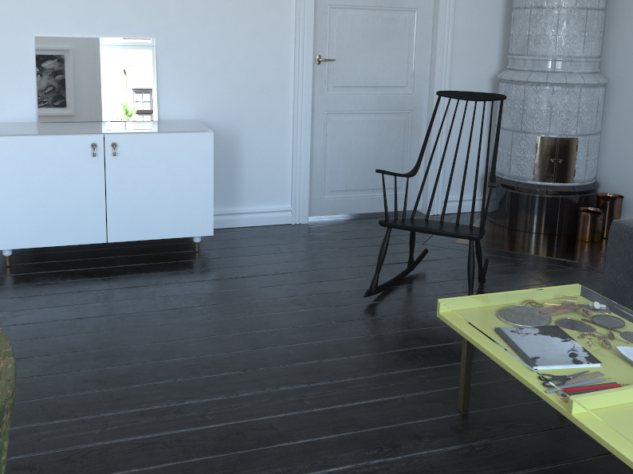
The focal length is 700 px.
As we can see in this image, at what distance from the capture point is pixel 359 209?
16.7ft

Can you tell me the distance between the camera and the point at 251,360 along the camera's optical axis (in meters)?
2.89

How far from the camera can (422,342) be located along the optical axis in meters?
3.11

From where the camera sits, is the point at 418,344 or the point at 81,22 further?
the point at 81,22

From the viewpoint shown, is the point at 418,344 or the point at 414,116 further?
the point at 414,116

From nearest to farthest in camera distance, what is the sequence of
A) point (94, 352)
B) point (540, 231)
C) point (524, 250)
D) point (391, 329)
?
point (94, 352)
point (391, 329)
point (524, 250)
point (540, 231)

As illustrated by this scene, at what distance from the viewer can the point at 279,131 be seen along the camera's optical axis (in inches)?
184

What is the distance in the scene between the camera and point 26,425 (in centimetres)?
239

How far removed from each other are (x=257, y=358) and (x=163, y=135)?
155 cm

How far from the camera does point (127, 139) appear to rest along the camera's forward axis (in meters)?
3.81

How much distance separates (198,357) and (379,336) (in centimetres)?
80

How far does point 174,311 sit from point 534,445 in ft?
5.62

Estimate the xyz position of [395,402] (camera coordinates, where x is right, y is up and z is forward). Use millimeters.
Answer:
(283, -594, 2609)

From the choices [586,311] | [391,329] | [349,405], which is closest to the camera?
[349,405]

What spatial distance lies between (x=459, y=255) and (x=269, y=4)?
6.53 feet

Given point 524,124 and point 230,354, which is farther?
point 524,124

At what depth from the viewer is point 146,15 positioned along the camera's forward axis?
4.18m

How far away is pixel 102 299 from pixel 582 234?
10.0 feet

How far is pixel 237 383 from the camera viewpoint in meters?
2.71

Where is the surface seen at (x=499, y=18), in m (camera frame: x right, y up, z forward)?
(1.33, 1.58, 4.98)

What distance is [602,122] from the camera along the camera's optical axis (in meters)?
4.90

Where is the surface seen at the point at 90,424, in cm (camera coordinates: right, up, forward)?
(-76, -62, 241)

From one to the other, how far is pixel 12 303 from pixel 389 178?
273cm
